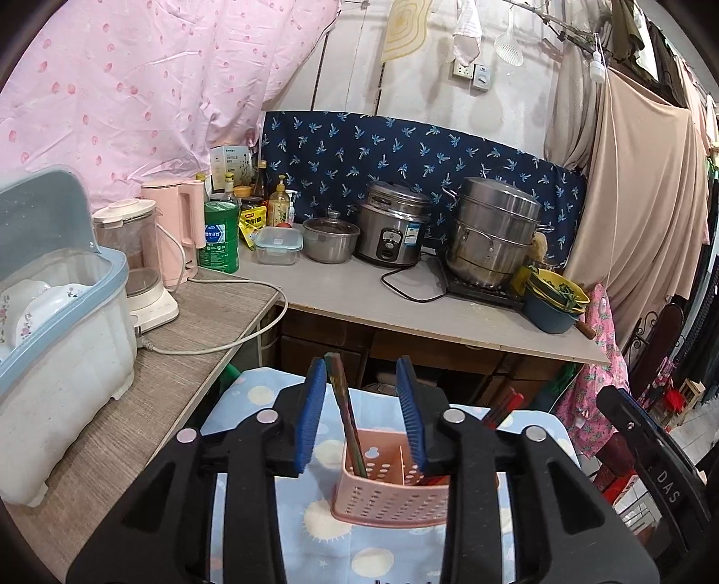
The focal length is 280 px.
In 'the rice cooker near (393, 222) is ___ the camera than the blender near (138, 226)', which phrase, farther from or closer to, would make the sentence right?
farther from
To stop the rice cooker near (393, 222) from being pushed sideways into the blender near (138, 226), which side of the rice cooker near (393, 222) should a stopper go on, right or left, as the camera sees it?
left
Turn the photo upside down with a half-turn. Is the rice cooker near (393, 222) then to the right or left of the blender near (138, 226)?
left
